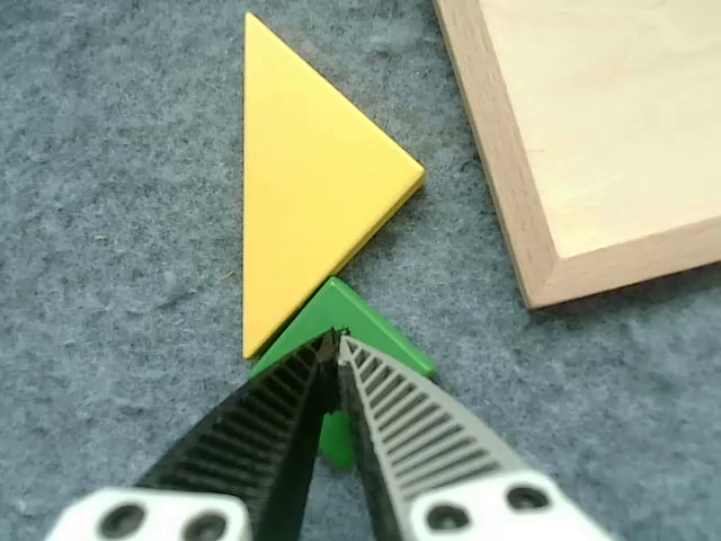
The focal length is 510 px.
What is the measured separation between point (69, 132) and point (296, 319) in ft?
0.327

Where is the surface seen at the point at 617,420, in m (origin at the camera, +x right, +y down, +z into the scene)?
(0.064, 0.038, 0.127)

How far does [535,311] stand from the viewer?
13.3 cm

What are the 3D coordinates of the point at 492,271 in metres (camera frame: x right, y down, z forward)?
(0.036, 0.000, 0.136)

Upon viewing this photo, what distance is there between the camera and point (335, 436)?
0.130 metres

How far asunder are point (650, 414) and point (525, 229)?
0.180 ft

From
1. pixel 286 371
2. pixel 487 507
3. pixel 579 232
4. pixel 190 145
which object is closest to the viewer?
pixel 487 507

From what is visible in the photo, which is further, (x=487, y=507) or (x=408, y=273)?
(x=408, y=273)

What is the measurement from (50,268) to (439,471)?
5.51 inches

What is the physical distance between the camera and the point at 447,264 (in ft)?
0.453

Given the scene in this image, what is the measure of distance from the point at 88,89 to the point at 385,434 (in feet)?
0.480

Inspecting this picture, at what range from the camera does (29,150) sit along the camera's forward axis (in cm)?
16.6

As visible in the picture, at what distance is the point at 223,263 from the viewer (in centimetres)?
15.0

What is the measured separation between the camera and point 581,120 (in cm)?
13.3

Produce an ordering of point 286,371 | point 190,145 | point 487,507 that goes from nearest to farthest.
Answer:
point 487,507
point 286,371
point 190,145

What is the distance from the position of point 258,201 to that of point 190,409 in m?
0.064

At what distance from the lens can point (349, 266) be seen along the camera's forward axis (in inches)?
5.64

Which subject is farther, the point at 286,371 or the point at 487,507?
the point at 286,371

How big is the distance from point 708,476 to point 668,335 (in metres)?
0.035

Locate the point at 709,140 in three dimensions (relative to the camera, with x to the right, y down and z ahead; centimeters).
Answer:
(8.7, -3.2, 12.6)

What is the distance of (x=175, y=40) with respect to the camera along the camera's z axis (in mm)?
159

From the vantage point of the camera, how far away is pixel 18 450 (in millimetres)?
158

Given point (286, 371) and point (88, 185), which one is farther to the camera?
point (88, 185)
